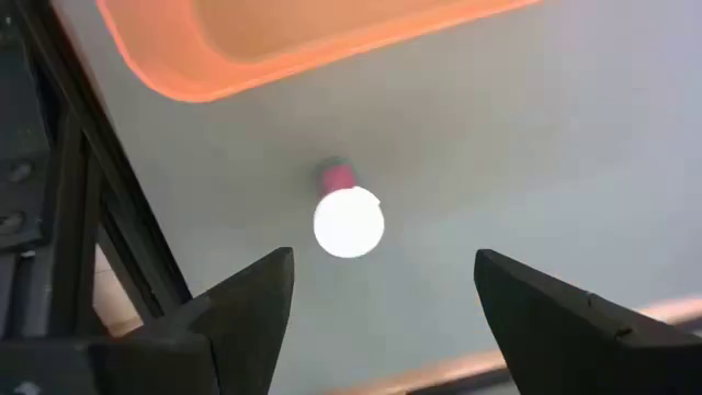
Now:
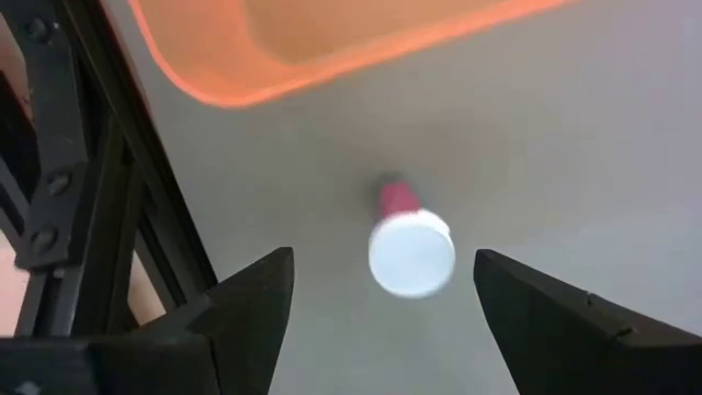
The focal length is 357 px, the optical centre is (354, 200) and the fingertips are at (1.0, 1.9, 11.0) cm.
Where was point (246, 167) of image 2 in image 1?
[202, 158]
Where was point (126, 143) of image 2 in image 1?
[84, 134]
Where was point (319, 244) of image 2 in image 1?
[269, 224]
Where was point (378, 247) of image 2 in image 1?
[322, 223]
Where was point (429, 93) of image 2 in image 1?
[365, 88]
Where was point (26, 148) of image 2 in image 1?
out of view
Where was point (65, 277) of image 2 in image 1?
[36, 256]
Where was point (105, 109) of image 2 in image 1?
[62, 102]
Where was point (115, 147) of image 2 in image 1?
[74, 138]
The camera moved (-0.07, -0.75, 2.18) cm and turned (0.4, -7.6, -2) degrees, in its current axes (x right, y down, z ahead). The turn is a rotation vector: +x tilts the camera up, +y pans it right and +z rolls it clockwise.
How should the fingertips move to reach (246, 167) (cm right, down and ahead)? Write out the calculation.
Match in image 1: (202, 158)
Lens distortion: small
Without the rotation = (202, 158) rotated by (-0.4, 7.6, 2) degrees = (257, 158)
Shift in x = 257 - 246 = 11 px
Pixels from centre = 257 - 354 = -97 px
Depth = (focal length * move right - pixels from centre * move ahead) / shift = (357 * (-0.07) - (-97) * 2.18) / 11 = (-24.99 - (-211.46)) / 11 = 186.47 / 11 = 17.0 cm
Right of the camera = (x - centre x) * depth / focal length = (246 - 354) * 17.0 / 357 = -5.1 cm
Down from the camera = (y - centre y) * depth / focal length = (167 - 200) * 17.0 / 357 = -1.6 cm
Offset = (right, down, depth) - fingertips = (-5.1, -1.6, 17.0) - (1.0, 1.9, 11.0) = (-6.1, -3.5, 6.0) cm
If I closed now, would that point be between the fingertips? no
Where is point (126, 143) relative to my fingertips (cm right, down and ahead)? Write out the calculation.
Match in image 1: (84, 134)
Lens distortion: small
Without the rotation = (84, 134) rotated by (-0.4, 7.6, 2) degrees = (154, 134)
Shift in x = 154 - 126 = 28 px
Pixels from centre = 154 - 354 = -200 px
Depth = (focal length * move right - pixels from centre * move ahead) / shift = (357 * (-0.07) - (-200) * 2.18) / 28 = (-24.99 - (-436)) / 28 = 411.01 / 28 = 14.7 cm
Right of the camera = (x - centre x) * depth / focal length = (126 - 354) * 14.7 / 357 = -9.4 cm
Down from the camera = (y - centre y) * depth / focal length = (143 - 200) * 14.7 / 357 = -2.3 cm
Offset = (right, down, depth) - fingertips = (-9.4, -2.3, 14.7) - (1.0, 1.9, 11.0) = (-10.4, -4.2, 3.7) cm
If I closed now, would that point be between the fingertips? no
